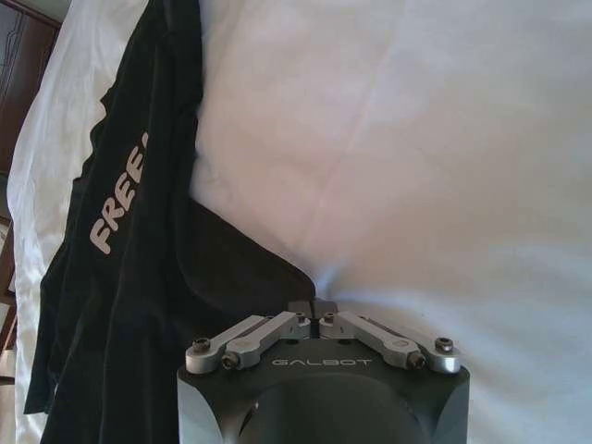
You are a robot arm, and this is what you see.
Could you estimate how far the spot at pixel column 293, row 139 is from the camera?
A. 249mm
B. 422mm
A
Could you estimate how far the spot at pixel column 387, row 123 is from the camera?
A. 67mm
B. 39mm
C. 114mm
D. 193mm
D
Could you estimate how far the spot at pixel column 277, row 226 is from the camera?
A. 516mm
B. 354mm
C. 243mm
C
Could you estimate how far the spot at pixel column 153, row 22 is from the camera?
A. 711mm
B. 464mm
B
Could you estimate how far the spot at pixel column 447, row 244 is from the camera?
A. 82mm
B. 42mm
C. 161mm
C
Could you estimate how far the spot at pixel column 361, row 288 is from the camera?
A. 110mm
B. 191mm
B
